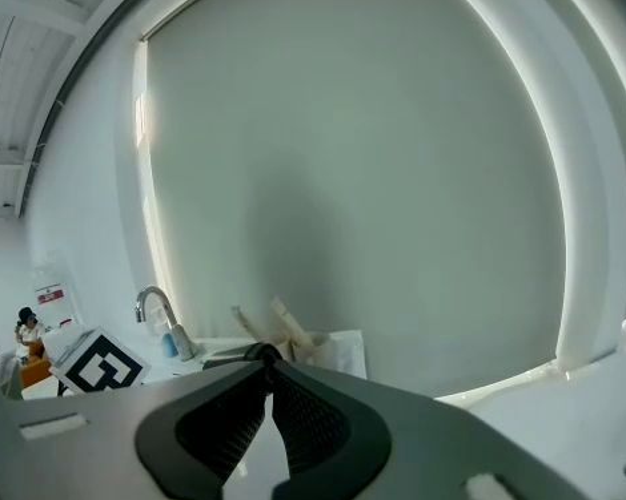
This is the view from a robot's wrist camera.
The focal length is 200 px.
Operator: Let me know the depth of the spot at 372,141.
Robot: 53.7 cm
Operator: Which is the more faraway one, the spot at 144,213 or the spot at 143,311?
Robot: the spot at 144,213
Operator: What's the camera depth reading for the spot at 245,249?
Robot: 62.8 cm
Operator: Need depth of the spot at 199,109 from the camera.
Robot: 60.9 cm
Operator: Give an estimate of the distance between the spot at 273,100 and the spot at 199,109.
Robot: 30.9 cm
